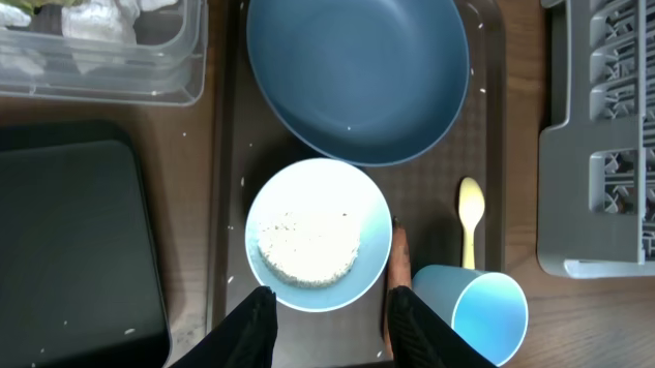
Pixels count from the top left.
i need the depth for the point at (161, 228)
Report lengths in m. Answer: That's 0.271 meters.
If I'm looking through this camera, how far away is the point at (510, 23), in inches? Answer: It's 15.3 inches away.
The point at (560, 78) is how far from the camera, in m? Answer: About 0.381 meters from the camera.
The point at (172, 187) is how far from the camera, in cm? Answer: That's 27.5 centimeters.
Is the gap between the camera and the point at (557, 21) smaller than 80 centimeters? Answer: Yes
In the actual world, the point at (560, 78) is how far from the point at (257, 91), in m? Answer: Straight line: 0.343 meters.
